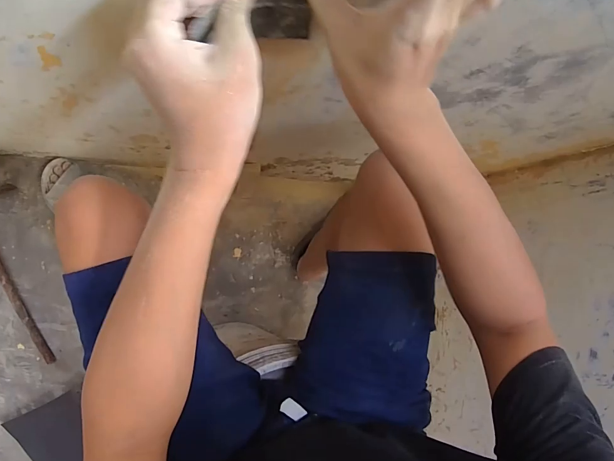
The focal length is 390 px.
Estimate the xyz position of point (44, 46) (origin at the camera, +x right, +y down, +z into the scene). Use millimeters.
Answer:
(-248, -178, 278)

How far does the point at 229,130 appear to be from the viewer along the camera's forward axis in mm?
224

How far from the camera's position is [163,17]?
0.182 m

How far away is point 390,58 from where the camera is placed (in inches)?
8.06

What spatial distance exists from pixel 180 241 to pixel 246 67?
11.8 centimetres

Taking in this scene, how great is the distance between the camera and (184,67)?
19.4 centimetres

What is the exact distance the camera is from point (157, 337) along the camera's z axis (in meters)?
0.250

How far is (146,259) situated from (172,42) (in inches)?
5.58

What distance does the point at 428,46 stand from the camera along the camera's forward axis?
0.662 feet

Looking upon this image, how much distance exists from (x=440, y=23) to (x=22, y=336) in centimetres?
92.4

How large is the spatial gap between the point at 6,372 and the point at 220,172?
2.724 ft

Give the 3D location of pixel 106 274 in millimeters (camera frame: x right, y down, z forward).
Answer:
(-163, 38, 286)

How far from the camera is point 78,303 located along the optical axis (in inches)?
11.75

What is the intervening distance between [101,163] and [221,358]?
1.866ft

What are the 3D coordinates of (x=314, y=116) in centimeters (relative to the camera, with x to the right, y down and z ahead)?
(1.3, -15.6, 52.1)

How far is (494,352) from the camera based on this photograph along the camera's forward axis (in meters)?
0.324

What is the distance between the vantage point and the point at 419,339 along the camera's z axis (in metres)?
0.445
